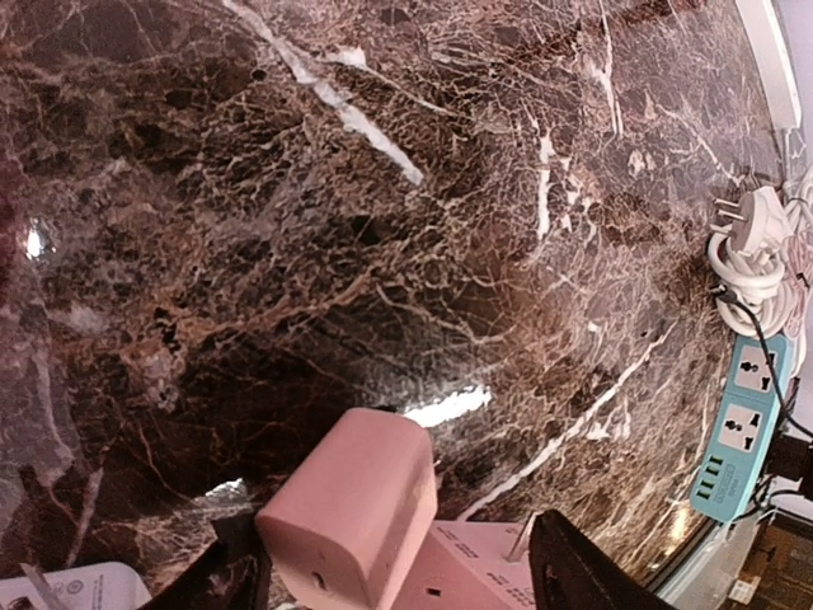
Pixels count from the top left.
- From the viewpoint of someone standing in front of the camera but facing away from the lens, on which side, left or right, does the plug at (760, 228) sit relative to the white strip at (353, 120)?
- right
- If the plug were slid sideways to the farther side edge of the photo, which edge would it reach, right or left?
- left
- If the image were displayed upside down on a monitor, which of the white strip or the plug would a viewer see further up the screen?
- the plug
